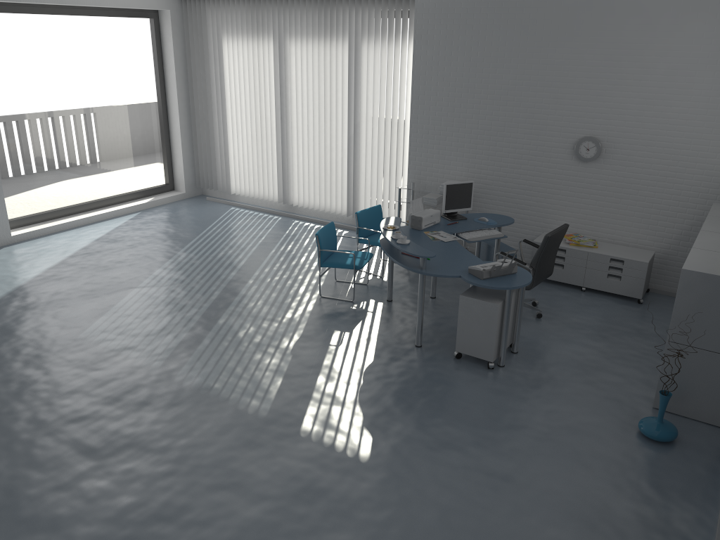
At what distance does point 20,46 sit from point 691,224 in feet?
27.7

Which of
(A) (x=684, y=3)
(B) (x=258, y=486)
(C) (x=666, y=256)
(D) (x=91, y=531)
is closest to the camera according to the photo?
(D) (x=91, y=531)

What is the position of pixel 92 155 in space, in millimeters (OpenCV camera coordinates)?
(-4000, -1719, 9323)

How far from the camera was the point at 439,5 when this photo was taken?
742 centimetres

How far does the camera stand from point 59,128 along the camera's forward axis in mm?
8805

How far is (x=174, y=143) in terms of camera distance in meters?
10.4

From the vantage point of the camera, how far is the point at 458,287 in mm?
7036

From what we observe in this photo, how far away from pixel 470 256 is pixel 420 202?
3.86ft

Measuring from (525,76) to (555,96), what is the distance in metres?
0.41

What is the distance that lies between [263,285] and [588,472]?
4.08 meters

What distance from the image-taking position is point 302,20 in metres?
8.60

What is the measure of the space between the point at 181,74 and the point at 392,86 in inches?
142

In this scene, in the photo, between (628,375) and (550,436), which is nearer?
(550,436)

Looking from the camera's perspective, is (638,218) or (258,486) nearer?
(258,486)

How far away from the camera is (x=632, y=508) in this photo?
3769 millimetres

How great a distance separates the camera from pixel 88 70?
9.00m

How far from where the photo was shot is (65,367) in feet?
17.2

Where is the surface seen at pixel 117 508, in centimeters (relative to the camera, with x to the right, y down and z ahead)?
(-144, 142, 370)

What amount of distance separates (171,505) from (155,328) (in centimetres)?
253

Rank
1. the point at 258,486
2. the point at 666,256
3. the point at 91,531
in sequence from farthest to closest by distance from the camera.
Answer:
the point at 666,256 → the point at 258,486 → the point at 91,531

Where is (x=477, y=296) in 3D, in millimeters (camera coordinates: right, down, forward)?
(988, 223, 5262)

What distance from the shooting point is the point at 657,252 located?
688 cm
